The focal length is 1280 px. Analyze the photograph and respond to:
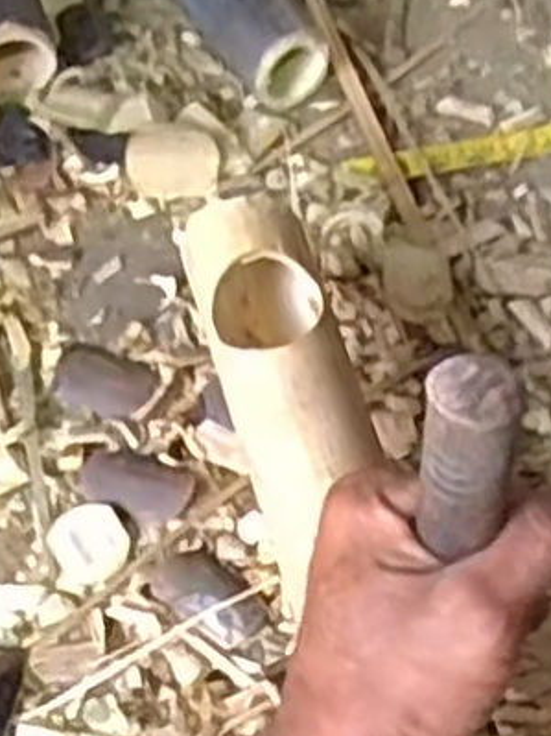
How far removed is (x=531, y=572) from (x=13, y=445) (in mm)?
406

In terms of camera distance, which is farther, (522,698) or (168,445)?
(168,445)

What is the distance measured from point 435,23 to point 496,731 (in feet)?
1.629

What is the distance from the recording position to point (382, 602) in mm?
361

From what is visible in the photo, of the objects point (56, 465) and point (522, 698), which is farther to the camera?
point (56, 465)

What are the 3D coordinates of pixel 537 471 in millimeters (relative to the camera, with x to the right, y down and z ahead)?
(145, 58, 709)

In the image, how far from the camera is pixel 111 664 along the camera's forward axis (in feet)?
2.067

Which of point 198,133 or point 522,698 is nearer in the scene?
point 522,698

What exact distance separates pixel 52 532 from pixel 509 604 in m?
0.366

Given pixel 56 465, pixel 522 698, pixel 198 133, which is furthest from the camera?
pixel 198 133

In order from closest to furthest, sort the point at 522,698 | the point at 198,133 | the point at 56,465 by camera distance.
the point at 522,698 < the point at 56,465 < the point at 198,133

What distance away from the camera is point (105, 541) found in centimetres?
66.3

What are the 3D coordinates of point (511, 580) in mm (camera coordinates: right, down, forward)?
(66, 59, 355)

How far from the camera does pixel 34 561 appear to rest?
0.660m

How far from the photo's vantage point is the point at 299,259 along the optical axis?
659 mm

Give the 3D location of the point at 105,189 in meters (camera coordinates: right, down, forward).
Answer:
(-0.105, -0.109, 0.799)

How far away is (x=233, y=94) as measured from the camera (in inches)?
33.58

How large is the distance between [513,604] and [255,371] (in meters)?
0.290

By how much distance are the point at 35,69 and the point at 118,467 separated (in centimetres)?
28.6

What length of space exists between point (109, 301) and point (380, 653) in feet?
1.446

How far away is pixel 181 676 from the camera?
63.0 cm

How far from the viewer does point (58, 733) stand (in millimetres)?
610

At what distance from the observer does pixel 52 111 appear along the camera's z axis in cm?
81.5
